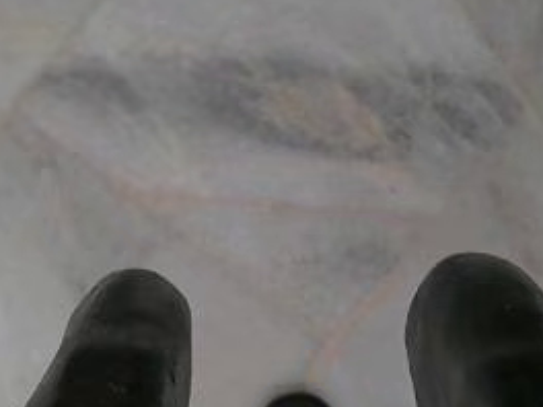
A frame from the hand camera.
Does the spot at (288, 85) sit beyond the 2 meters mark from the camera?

No.

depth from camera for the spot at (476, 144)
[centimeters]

Roughly 67.0 centimeters from the viewpoint.

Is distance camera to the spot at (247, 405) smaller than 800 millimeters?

Yes.

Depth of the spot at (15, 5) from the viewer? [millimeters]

Maybe 676 millimeters.

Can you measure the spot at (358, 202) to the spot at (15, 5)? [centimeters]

Roughly 31.9 centimeters.

